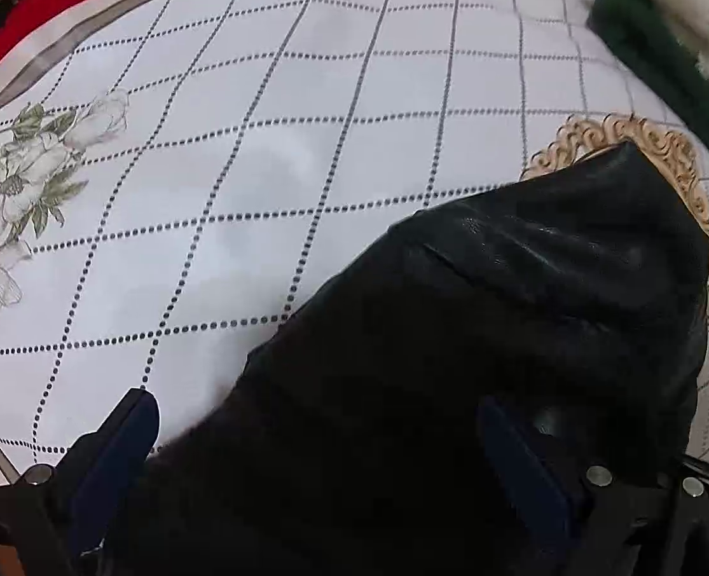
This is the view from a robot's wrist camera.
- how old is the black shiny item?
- Can't tell from a photo.
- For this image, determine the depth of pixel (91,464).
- 61 millimeters
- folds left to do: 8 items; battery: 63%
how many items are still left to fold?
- There are 8 items left to fold.
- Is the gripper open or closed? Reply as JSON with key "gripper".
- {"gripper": "open"}
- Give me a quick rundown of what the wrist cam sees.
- A black, slightly shiny, wrinkled item lies on a white fabric printed with dotted grid lines and flowers. A tan scroll pattern shows beside it, with something dark green at the top right and something red at the top left. Two dark gripper fingers show along the bottom.
